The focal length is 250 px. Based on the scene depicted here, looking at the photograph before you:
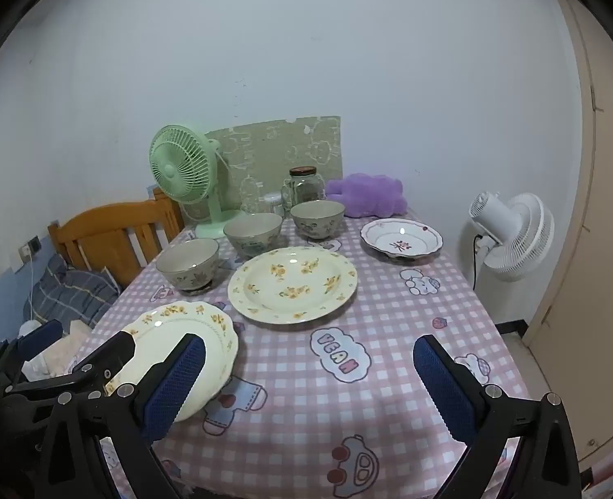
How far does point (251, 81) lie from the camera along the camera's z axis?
0.60 m

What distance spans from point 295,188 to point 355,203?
164 millimetres

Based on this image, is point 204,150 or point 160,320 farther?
point 204,150

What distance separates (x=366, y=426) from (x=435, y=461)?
3.30 inches

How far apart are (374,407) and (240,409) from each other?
0.15 m

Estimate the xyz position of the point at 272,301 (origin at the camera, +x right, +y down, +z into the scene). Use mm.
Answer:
(-54, 82, 391)

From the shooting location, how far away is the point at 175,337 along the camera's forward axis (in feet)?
1.06

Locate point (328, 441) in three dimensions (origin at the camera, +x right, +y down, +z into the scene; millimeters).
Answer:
(21, 187, 195)

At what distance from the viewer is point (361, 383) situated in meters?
0.25

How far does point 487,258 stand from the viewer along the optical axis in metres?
0.63

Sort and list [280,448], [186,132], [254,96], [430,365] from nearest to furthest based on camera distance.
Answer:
[430,365] < [280,448] < [186,132] < [254,96]

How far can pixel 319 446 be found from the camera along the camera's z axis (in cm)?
19.0

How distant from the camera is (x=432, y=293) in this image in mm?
375

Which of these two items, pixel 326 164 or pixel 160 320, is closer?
pixel 160 320

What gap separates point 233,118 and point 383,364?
0.72 metres

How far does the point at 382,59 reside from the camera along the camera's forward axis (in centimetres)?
54.5

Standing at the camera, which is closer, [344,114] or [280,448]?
[280,448]

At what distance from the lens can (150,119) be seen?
645 millimetres

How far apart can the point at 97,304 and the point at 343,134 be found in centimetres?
110.1

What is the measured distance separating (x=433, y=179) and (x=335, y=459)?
0.77 m

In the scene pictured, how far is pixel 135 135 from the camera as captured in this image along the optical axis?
0.67m

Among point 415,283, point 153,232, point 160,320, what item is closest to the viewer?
point 160,320

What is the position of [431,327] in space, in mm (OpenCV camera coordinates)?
(176, 107, 312)
